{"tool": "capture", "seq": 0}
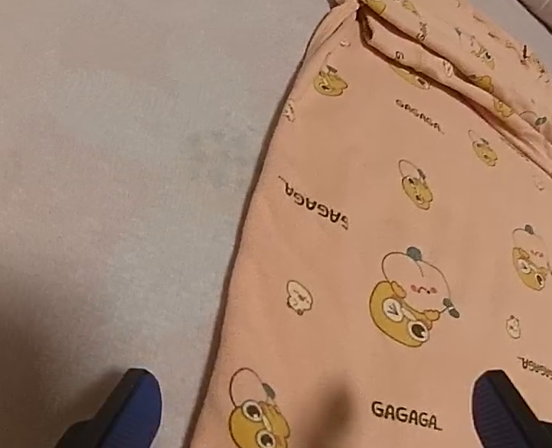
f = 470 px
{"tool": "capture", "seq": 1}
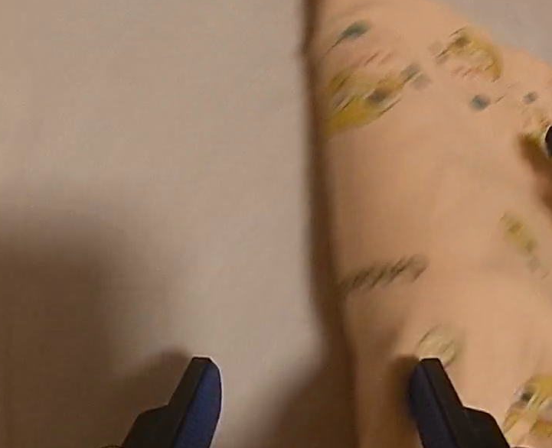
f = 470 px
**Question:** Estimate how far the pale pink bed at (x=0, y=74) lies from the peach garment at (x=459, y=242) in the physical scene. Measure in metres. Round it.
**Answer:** 0.16 m

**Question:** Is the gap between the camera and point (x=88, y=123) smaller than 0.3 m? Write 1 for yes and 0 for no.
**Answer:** 1

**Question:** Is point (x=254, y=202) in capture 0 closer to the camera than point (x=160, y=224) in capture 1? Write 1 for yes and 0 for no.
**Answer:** 0

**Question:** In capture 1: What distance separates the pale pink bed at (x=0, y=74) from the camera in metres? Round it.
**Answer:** 0.13 m

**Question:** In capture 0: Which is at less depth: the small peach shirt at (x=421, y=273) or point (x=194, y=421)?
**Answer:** point (x=194, y=421)

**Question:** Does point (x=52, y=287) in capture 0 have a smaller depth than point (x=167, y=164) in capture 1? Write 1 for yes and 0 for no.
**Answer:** 1

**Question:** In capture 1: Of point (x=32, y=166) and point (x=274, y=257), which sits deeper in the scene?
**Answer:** point (x=274, y=257)

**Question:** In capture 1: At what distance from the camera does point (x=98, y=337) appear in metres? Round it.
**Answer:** 0.12 m

